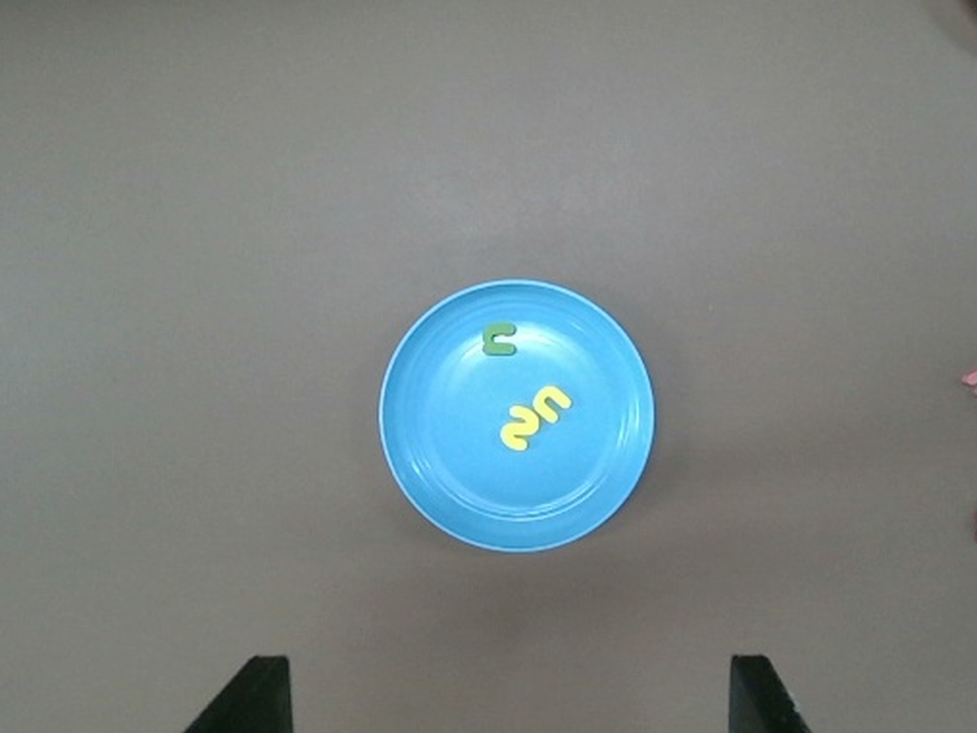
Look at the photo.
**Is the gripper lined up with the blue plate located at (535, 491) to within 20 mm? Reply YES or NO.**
NO

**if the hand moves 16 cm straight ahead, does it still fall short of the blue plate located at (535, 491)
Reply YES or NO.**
YES

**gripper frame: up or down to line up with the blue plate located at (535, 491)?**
down

